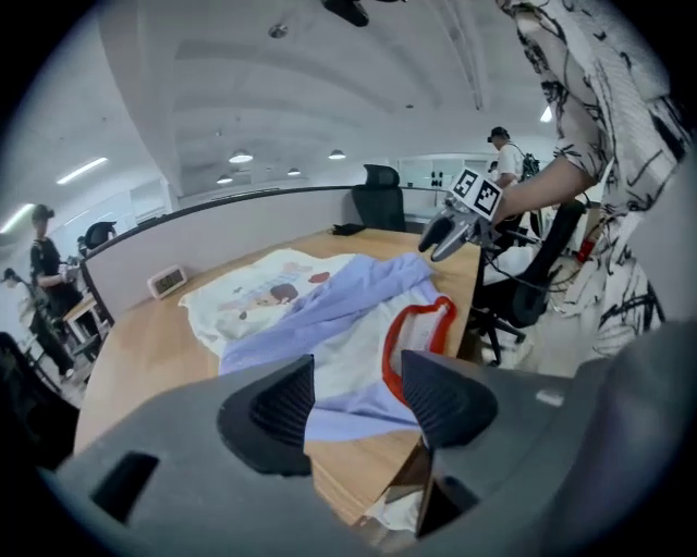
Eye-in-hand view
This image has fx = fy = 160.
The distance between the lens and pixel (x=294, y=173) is 6.07 m.
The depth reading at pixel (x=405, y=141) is 4.28 m.
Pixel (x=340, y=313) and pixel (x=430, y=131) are 5.89 m apart.
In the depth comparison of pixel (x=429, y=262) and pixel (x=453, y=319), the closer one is pixel (x=453, y=319).
